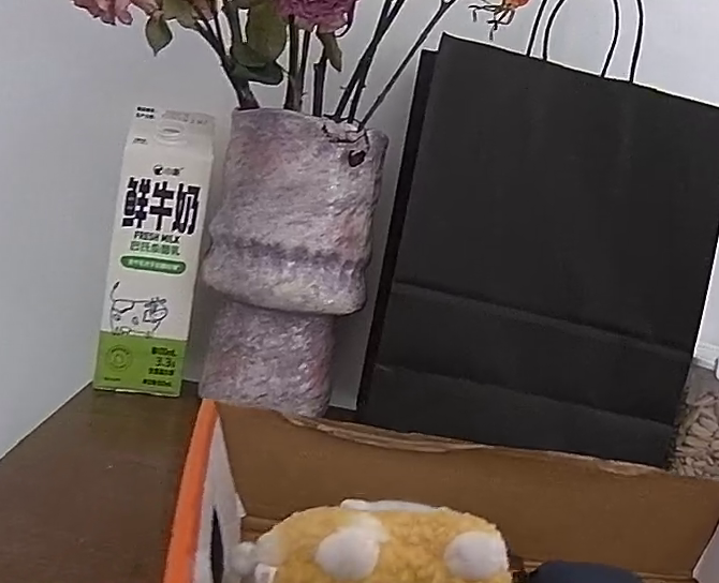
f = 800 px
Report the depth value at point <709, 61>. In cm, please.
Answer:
Approximately 70.1 cm
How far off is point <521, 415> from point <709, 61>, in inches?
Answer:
Approximately 15.5 in
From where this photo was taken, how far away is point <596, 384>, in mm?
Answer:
Approximately 619 mm
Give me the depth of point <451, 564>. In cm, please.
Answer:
Approximately 28.6 cm
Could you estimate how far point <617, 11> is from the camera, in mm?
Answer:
Approximately 669 mm
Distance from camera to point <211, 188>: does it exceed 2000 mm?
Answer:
Nope
